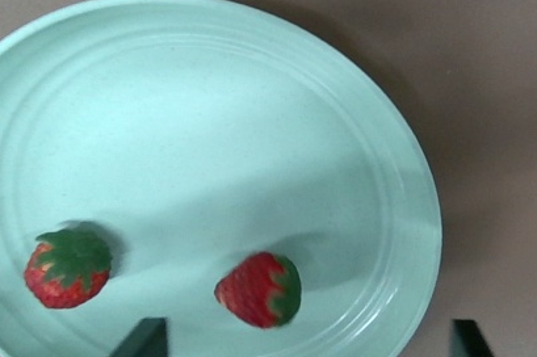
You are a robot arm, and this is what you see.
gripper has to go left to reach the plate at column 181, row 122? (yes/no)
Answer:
Yes.
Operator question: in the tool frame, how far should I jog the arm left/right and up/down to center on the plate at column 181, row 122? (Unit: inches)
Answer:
2.1 in left / 2.6 in up.
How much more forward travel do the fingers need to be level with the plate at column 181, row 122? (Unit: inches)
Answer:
Roughly 1.7 in.
